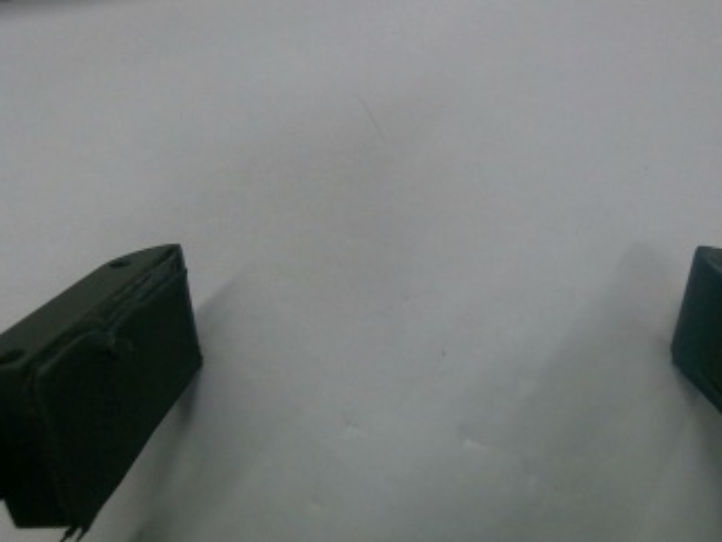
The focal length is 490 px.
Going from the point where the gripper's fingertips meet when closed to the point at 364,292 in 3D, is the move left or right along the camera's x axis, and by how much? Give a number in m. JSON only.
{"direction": "left", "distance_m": 0.019}

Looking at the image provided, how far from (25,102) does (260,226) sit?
70 millimetres

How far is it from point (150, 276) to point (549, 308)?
0.239 feet

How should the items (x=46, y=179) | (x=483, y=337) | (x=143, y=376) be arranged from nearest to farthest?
(x=143, y=376)
(x=483, y=337)
(x=46, y=179)

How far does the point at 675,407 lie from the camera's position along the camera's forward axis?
0.087 meters

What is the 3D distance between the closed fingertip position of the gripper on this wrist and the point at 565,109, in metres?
0.056

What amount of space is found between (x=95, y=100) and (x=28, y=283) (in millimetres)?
48

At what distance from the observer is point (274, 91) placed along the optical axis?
12.3 centimetres

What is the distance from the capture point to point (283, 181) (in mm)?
112

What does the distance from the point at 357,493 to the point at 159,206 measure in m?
0.073

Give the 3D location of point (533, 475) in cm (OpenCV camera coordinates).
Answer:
(3.1, 3.6, 8.5)

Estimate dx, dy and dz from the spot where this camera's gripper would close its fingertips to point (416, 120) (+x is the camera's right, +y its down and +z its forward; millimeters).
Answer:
(-6, -44, 5)

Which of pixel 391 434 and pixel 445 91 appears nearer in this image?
pixel 391 434

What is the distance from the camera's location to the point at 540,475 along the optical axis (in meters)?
0.085

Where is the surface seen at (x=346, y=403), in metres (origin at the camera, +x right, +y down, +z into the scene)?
(-0.003, 0.025, 0.092)

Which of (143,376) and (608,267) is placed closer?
(143,376)

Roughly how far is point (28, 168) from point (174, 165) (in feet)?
0.109

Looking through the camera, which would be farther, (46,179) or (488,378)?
(46,179)

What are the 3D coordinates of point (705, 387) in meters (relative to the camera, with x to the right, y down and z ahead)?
(0.056, 0.019, 0.074)

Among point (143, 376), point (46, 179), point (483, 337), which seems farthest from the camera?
point (46, 179)

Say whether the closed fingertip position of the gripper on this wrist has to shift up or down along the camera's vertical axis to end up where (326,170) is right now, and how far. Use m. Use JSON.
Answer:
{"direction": "up", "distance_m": 0.030}

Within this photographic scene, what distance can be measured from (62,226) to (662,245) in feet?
0.426

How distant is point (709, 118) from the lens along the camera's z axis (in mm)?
112

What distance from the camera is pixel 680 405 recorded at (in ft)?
0.287

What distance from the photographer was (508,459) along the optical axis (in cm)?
8.6

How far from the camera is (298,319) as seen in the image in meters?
0.099

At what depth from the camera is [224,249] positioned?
10.6cm
